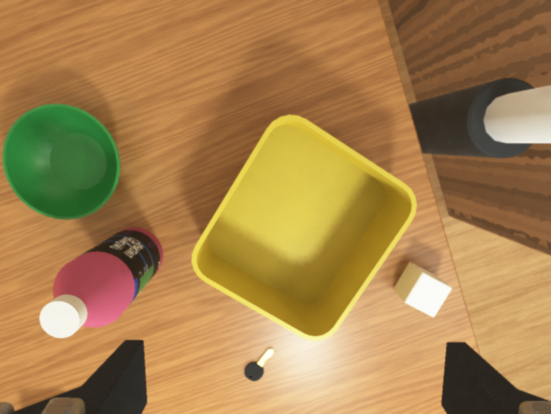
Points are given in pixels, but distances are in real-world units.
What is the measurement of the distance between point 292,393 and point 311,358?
2.20 inches

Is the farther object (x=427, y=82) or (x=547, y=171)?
(x=427, y=82)

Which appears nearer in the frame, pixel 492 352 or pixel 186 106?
pixel 186 106

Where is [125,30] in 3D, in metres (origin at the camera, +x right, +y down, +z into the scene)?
(-0.167, -0.196, 0.422)

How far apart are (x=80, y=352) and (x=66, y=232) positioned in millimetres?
156

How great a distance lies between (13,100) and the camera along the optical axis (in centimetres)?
43.0

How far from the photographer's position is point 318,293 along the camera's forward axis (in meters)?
0.48

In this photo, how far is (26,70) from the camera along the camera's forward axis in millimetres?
425

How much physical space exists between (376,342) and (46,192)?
44.1 cm

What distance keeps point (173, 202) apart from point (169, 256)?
6.8cm

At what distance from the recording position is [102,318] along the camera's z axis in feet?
1.08

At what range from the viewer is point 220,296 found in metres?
0.48

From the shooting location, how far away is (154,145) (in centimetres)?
44.3

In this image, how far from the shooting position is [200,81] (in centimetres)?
43.3

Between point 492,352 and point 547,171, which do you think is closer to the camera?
point 547,171

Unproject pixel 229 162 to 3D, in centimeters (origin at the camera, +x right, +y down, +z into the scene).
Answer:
(-5.5, -5.3, 44.9)

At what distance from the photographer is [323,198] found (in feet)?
1.50
